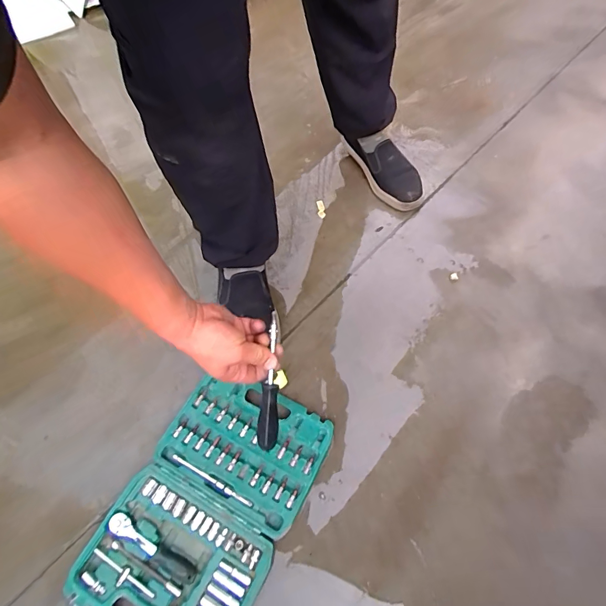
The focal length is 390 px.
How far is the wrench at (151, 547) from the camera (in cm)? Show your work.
Edge pixels: (110, 519), (192, 581)
True span across the line of sight: about 15.8 cm
Apparent span = sqrt((192 - 110)^2 + (581 - 519)^2) = 103 px
Distance from the camera = focal length * true span / apparent span = 390 * 15.8 / 103 = 59.8 cm
